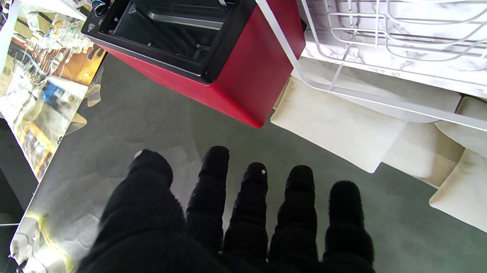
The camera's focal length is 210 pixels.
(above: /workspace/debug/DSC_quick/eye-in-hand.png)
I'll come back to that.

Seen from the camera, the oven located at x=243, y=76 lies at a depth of 26.9cm.
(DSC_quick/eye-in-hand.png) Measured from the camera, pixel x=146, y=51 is 27.8cm away.
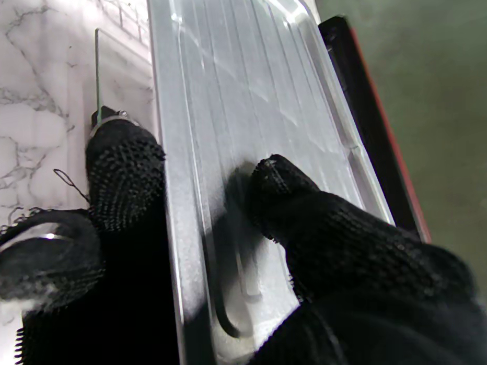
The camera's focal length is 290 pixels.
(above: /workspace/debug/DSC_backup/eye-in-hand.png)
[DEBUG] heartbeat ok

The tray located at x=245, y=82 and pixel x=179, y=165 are 7.7cm apart.
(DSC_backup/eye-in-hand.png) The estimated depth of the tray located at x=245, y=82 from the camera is 14.5cm.
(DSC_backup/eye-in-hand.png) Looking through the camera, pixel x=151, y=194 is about 7.6cm away.
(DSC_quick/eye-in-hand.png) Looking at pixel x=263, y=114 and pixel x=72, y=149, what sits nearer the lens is pixel x=263, y=114.
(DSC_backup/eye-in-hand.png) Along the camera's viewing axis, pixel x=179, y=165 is 8.6cm out.
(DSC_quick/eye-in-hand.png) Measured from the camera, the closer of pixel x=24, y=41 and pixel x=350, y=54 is pixel x=350, y=54.
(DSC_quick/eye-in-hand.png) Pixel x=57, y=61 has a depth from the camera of 173.5cm.
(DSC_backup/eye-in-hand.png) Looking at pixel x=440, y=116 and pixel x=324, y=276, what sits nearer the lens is pixel x=324, y=276.
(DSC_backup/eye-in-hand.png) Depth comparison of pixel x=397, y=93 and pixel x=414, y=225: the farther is pixel x=397, y=93.
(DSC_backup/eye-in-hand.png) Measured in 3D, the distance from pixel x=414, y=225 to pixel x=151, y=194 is 21.0cm.
